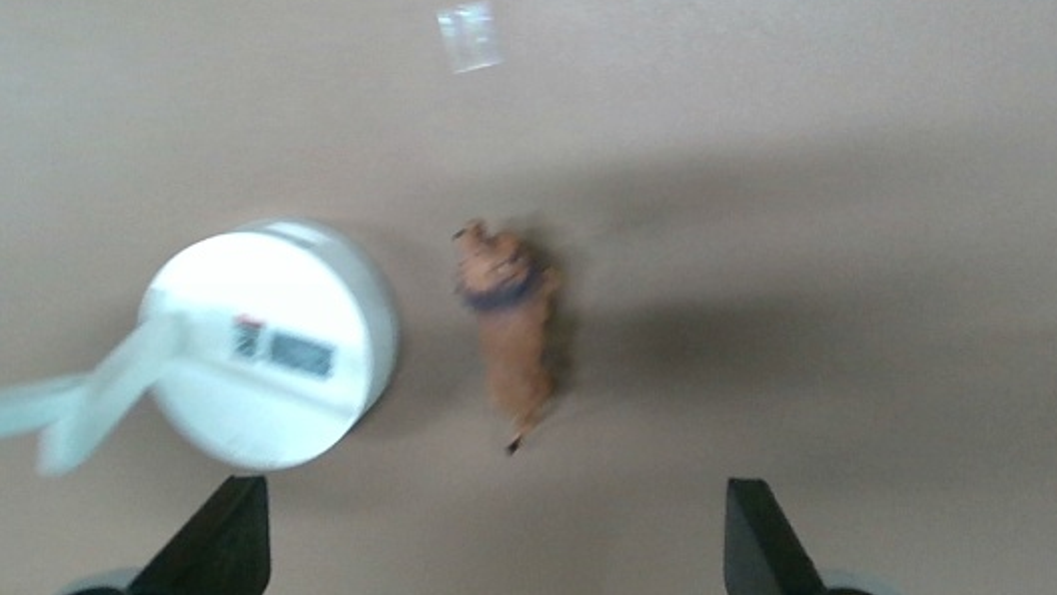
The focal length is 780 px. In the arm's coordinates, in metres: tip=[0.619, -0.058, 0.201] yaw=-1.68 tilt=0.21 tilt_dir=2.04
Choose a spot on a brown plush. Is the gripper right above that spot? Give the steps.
Brown plush: pixel (509, 285)
Spot straight below the gripper: (605, 247)
Gap right in the picture: about -0.030 m
Gap up in the picture: about 0.001 m
Picture right, in the arm's axes = (cos(yaw), sin(yaw)) = (cos(-1.68), sin(-1.68)) = (-0.109, -0.994)
Picture up, in the arm's axes = (-sin(yaw), cos(yaw)) = (0.994, -0.109)
Move = gap right * picture right + gap up * picture up = -0.030 * (-0.109, -0.994) + 0.001 * (0.994, -0.109) = (0.004, 0.030) m
Goal = tip + move = (0.619, -0.058) + (0.004, 0.030) = (0.623, -0.028) m
Length of the move = sqrt(0.004^2 + 0.030^2) = 0.030 m
Lined up (within 0.02 m)? 0.030 >= 0.02, so no
